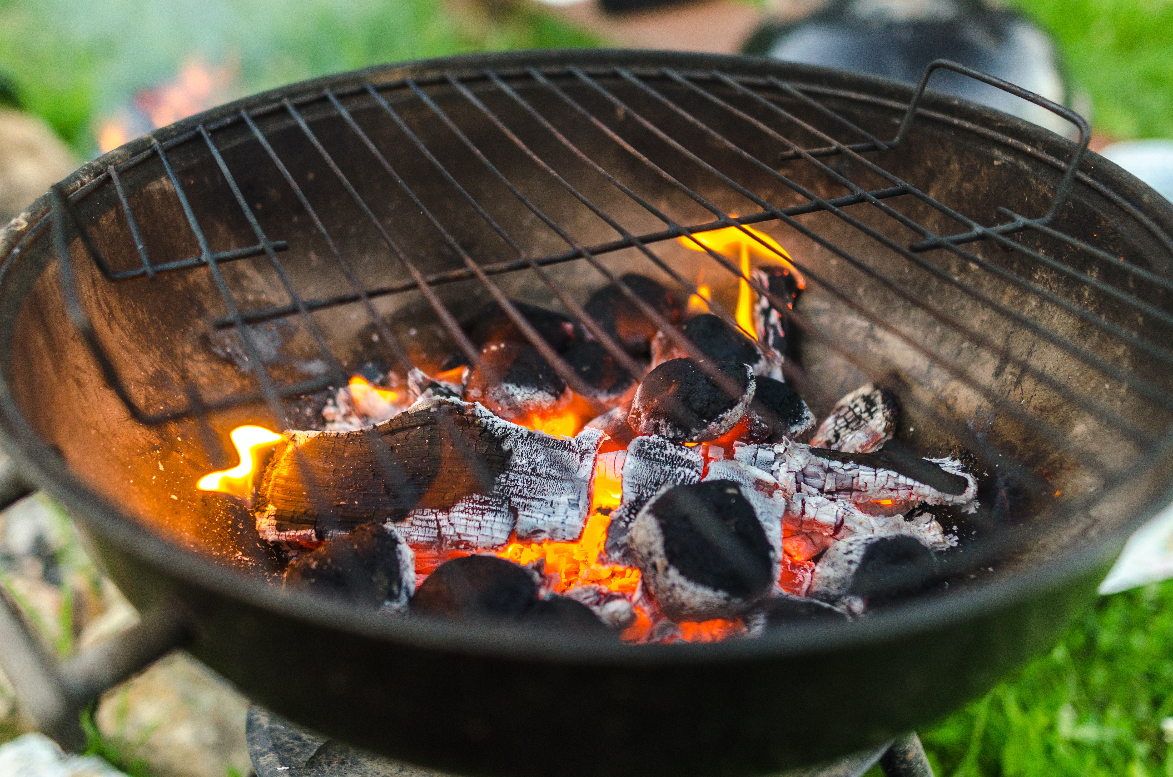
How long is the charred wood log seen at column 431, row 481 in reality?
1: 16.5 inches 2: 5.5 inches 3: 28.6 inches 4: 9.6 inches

2

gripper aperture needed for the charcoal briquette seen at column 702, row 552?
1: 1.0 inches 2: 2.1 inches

2

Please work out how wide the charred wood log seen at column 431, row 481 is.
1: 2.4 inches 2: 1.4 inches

1

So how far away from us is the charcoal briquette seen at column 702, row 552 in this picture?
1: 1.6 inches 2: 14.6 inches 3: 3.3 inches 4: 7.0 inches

2

